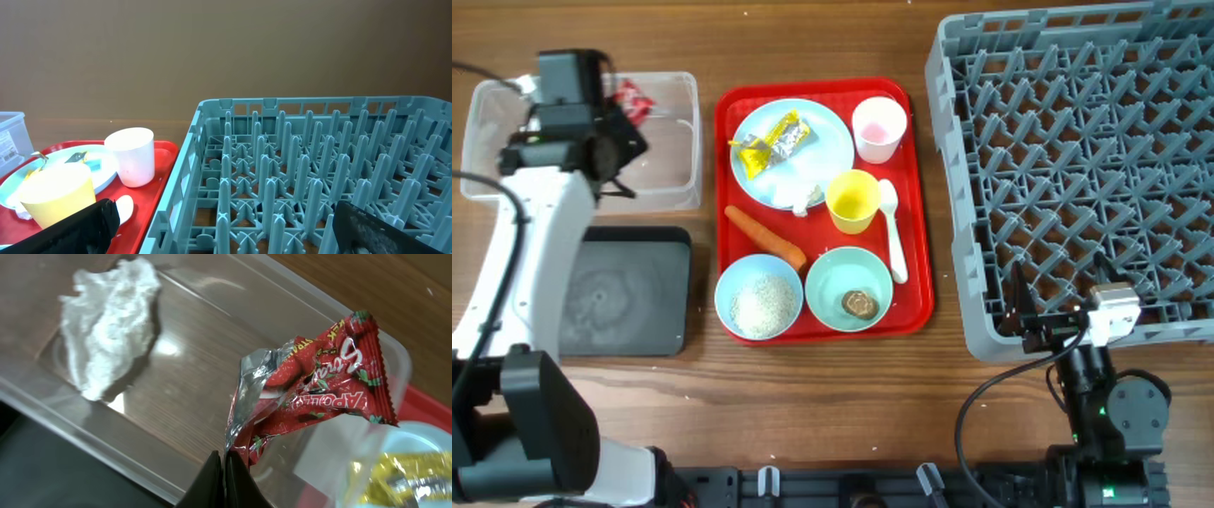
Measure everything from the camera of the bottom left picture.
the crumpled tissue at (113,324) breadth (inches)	4
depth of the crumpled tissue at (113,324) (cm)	22
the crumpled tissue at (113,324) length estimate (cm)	14
